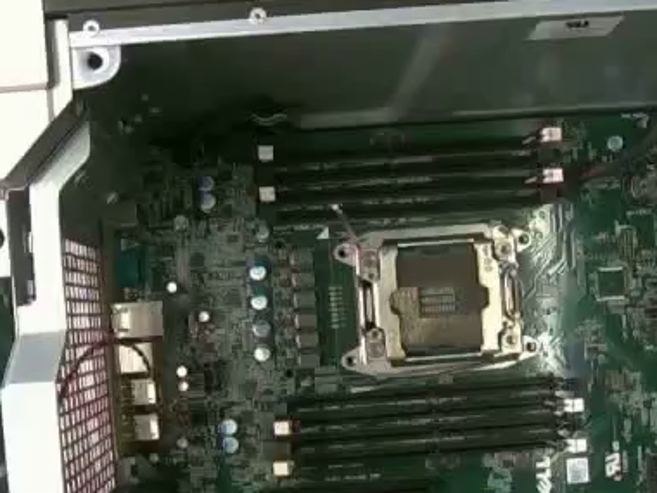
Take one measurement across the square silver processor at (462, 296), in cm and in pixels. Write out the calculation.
Physical span ≈ 8.5 cm
Endpoints: (358, 304), (520, 293)
Span in pixels = √((520 - 358)² + (304 - 293)²) = 162 px
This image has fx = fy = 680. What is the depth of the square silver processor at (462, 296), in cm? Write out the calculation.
Distance = focal length · physical span / span in pixels = 680 · 8.5 / 162 = 35.7 cm
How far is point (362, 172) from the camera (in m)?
0.353
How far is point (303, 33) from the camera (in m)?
0.212
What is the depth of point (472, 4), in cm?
21.9
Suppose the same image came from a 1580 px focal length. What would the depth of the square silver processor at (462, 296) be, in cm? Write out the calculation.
Distance = focal length · physical span / span in pixels = 1580 · 8.5 / 162 = 82.9 cm
